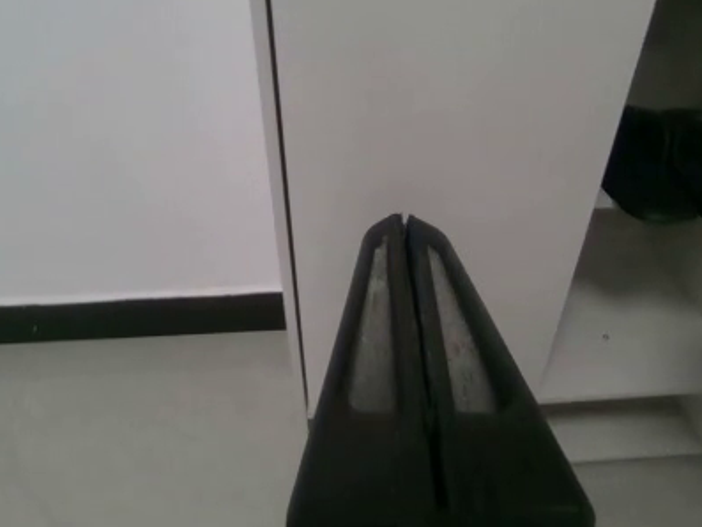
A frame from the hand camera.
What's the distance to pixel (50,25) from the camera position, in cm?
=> 63.1 centimetres
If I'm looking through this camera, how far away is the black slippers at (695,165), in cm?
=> 59.0 centimetres
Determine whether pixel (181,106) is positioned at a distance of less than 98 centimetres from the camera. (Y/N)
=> Y
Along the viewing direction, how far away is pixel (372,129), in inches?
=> 16.4 inches
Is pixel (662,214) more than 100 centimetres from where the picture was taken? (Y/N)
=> N
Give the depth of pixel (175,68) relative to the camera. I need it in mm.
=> 669 millimetres
